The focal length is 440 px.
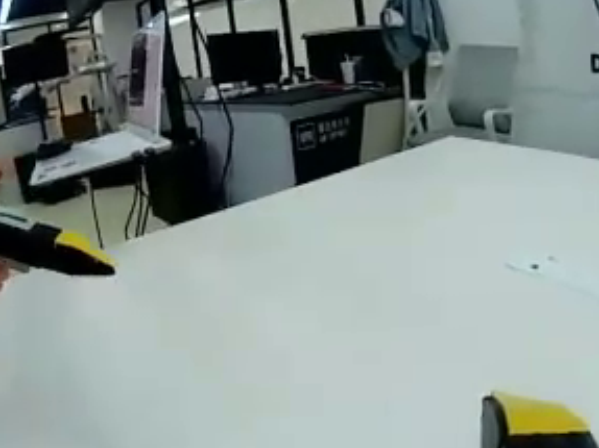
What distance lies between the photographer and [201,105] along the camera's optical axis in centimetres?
263.9

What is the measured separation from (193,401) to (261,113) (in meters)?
2.136

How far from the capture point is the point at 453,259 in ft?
1.702

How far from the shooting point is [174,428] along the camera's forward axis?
29.7 centimetres

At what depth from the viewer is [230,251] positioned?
59.2 centimetres

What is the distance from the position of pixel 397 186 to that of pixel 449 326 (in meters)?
0.437

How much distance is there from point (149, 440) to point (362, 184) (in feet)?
2.078

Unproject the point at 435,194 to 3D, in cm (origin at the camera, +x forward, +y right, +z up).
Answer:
(74.0, 23.6, 4.7)

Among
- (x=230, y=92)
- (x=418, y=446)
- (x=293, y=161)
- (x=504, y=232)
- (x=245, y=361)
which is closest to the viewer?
(x=418, y=446)

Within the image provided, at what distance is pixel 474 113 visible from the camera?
7.436 feet

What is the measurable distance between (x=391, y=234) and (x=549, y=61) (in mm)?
2167

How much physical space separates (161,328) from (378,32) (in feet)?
9.926

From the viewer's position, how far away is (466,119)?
2.318 metres

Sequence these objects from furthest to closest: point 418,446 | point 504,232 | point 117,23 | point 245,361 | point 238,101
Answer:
point 117,23 → point 238,101 → point 504,232 → point 245,361 → point 418,446

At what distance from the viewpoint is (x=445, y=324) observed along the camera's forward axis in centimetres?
40.2

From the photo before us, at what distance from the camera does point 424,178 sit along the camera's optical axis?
2.742 feet

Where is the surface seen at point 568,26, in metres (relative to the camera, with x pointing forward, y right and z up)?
(1.961, 1.572, 1.039)

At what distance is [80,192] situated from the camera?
3.641m

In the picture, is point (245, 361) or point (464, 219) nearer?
point (245, 361)

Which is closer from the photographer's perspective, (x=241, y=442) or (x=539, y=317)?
(x=241, y=442)

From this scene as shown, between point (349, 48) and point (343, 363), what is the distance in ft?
10.002

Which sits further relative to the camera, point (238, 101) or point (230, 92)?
point (230, 92)

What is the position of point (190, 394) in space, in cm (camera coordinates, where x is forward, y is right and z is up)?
(33.3, -8.3, -14.0)
